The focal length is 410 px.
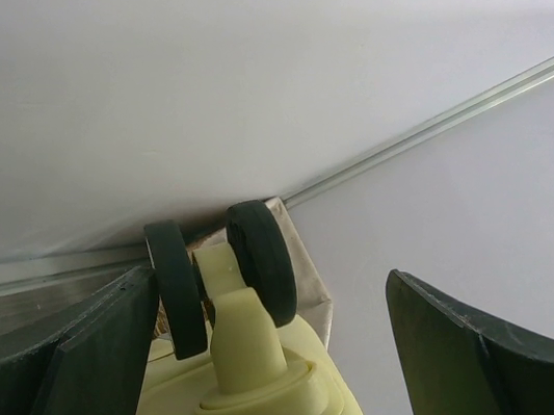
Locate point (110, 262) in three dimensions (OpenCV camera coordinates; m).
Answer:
(-0.236, 0.079, 0.579)

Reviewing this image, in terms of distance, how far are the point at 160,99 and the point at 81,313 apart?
20.2cm

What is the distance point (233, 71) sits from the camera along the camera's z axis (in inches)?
10.98

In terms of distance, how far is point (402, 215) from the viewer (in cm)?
79.6

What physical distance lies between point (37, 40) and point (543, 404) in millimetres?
214

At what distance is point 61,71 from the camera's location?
0.20m

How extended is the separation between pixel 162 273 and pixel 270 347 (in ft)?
0.14

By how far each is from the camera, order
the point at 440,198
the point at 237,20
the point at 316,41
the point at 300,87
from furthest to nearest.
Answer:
the point at 440,198 > the point at 300,87 > the point at 316,41 > the point at 237,20

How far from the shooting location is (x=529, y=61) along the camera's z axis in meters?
0.65

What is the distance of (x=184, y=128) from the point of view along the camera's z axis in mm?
330

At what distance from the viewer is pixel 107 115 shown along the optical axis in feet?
0.86

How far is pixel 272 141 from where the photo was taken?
461 millimetres

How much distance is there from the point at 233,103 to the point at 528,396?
29.5 centimetres

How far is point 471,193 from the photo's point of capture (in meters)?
0.75

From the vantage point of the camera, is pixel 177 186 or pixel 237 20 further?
pixel 177 186

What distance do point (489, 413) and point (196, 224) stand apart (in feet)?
2.15

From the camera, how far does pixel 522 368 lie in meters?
0.07

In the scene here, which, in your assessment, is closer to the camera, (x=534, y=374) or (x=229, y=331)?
(x=534, y=374)

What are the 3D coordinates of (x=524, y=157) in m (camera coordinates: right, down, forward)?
(0.444, -0.089, 0.723)

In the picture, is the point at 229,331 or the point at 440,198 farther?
the point at 440,198

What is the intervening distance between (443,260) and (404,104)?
1.168 ft

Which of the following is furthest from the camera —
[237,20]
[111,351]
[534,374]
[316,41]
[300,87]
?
[300,87]

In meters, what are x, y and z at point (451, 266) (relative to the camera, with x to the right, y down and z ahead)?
(0.334, 0.113, 0.768)
